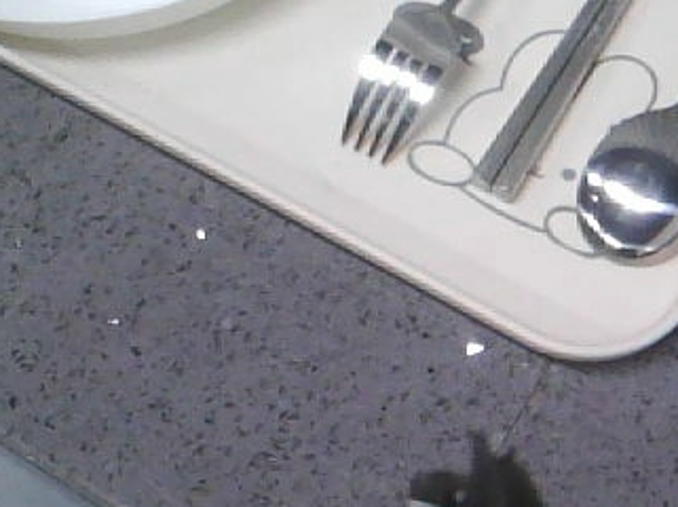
Kindly provide the distance between the spot at pixel <607, 476> and the spot at pixel <381, 324>. (in inches)
Answer:
3.0 inches
Find the depth of the spot at pixel <607, 476>. (in inches)
Answer:
10.7 inches
dist the spot at pixel <387, 421> to the spot at pixel <140, 172>? (in inches)
Answer:
4.4 inches
Please determine how far apart the spot at pixel <626, 235> and the spot at pixel <121, 70> are. (in inches)
Answer:
6.6 inches
For this image, is the spot at pixel <140, 172> less than 20 inches away from the camera?
Answer:
yep
Compared with the spot at pixel <387, 421>, is the spot at pixel <121, 70> closer to the camera?
Answer:
nope
How far from the camera would you say the spot at pixel <381, 324> is? (in inches)
Answer:
11.7 inches
Is it more than 9 inches from the camera to the spot at pixel <626, 235>?
Answer:
yep
